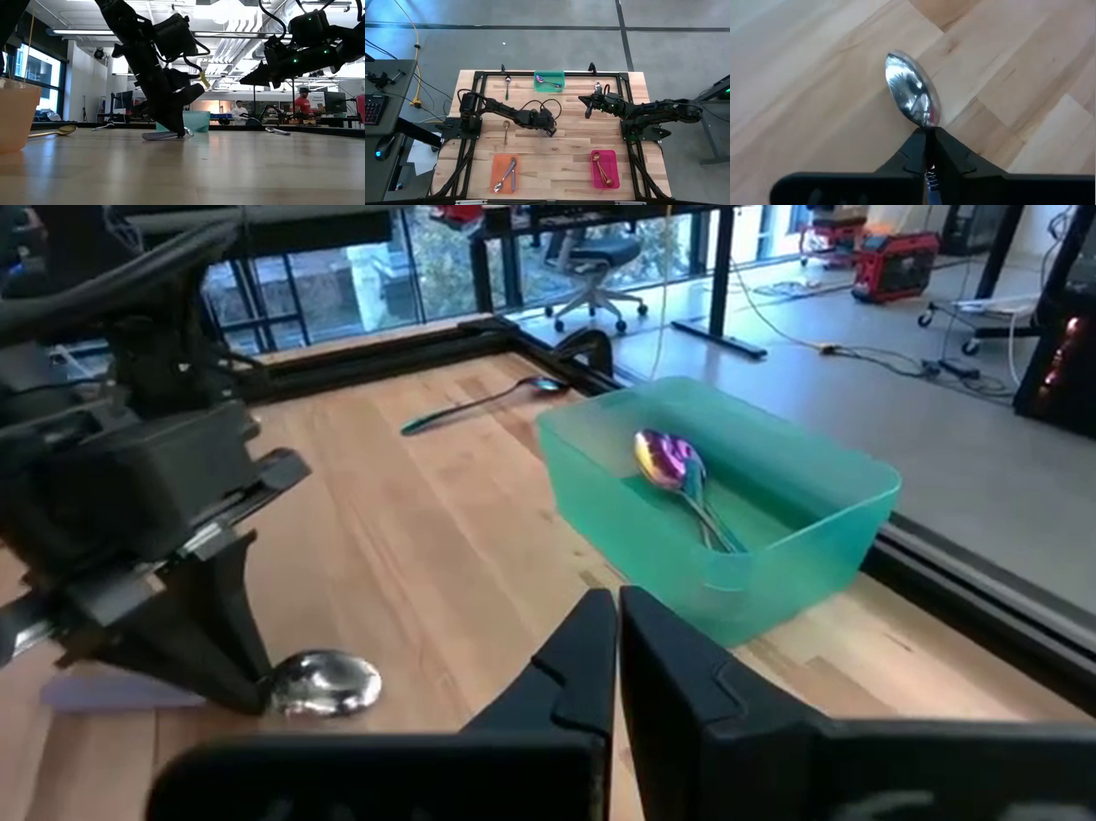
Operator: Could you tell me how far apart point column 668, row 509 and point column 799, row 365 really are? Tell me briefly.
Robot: Straight line: 2.93m.
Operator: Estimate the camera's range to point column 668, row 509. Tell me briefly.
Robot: 0.39m.
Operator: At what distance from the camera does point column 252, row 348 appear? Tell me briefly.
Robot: It's about 3.23m away.
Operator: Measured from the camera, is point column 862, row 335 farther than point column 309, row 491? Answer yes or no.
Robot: Yes.
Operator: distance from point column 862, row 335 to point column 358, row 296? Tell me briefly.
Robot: roughly 2.94m
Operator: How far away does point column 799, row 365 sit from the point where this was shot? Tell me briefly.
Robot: Somewhere near 2.94m.
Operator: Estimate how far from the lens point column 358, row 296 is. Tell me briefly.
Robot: That's 3.40m.
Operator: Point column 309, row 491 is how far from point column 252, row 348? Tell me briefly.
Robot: It comes to 3.27m.
